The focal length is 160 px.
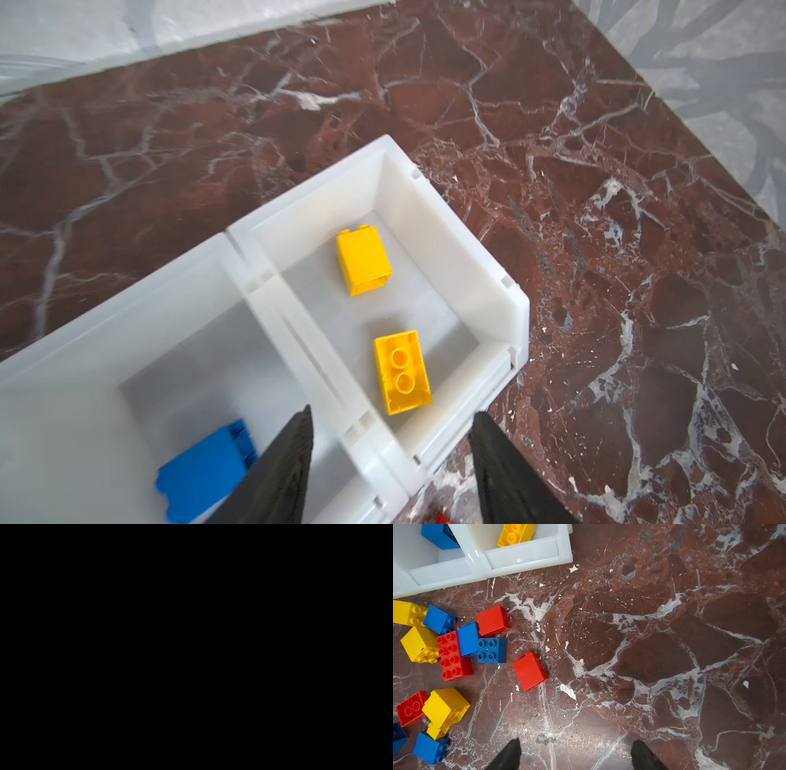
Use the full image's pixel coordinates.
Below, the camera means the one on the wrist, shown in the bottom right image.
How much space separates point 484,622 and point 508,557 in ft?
0.293

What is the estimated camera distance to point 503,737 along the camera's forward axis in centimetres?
21.5

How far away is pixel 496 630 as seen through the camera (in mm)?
220

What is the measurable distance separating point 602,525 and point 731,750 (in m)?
0.300

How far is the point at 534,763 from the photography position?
0.207 meters

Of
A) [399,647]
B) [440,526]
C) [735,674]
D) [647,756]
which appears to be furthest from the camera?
[399,647]

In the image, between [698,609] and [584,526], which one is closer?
[698,609]

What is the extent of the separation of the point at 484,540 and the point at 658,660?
0.259 metres

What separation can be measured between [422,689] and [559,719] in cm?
23.5

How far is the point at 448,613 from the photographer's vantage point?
24.5cm

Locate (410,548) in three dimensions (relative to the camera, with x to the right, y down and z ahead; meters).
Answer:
(-0.256, -0.132, 0.213)

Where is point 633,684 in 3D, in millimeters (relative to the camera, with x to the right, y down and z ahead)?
(54, 45, 206)

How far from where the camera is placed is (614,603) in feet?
0.722

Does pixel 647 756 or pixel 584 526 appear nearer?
pixel 647 756

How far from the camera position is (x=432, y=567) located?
0.202 m

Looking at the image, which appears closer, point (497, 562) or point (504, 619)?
point (497, 562)

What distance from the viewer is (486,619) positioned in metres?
0.220

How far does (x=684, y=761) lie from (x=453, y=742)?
1.039 ft

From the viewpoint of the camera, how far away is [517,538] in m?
0.219

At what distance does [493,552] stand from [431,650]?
16.2 cm

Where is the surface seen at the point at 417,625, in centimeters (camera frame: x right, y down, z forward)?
(-26.7, -3.2, 22.8)

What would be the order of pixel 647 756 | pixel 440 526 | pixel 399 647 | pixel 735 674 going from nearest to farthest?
pixel 647 756
pixel 735 674
pixel 440 526
pixel 399 647

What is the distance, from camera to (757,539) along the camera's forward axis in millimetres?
212
